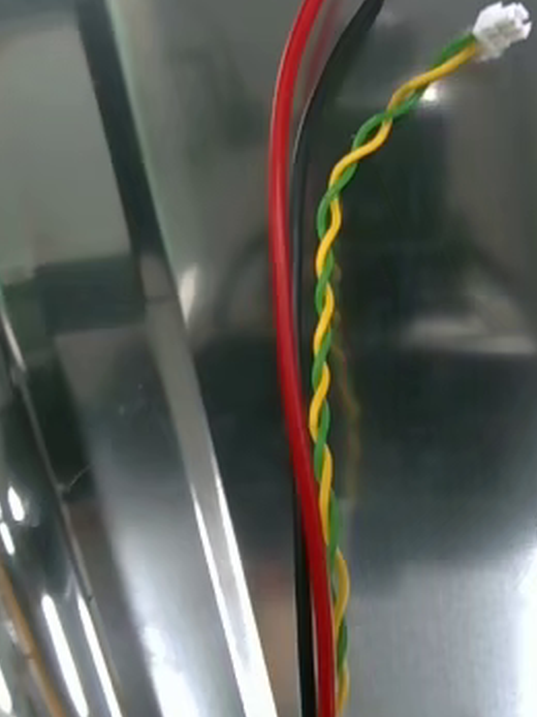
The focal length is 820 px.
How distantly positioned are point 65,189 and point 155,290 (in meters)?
0.02

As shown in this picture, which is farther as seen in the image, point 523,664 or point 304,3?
point 523,664

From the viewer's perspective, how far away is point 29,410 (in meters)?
0.13

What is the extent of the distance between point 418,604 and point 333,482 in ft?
0.08

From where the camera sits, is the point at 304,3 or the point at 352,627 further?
the point at 352,627

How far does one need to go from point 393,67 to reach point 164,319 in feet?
0.16

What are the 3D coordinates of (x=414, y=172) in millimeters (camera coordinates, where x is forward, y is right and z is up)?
(113, 20, 25)

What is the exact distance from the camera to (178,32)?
0.370ft

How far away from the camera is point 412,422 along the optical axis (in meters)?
0.12

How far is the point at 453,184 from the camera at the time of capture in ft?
0.37

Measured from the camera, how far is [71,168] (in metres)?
0.12

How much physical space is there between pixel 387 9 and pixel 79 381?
69 millimetres

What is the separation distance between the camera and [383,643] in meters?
0.13

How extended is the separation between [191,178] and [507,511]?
0.07 meters

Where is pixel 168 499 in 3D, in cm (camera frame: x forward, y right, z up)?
(13.1, -1.6, -2.3)

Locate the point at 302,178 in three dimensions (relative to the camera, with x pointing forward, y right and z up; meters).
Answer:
(0.115, 0.005, 0.025)

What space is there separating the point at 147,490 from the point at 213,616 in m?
0.03

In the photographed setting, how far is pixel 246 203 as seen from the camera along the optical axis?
117 mm

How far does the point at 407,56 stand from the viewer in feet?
0.36

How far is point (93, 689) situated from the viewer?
0.14m
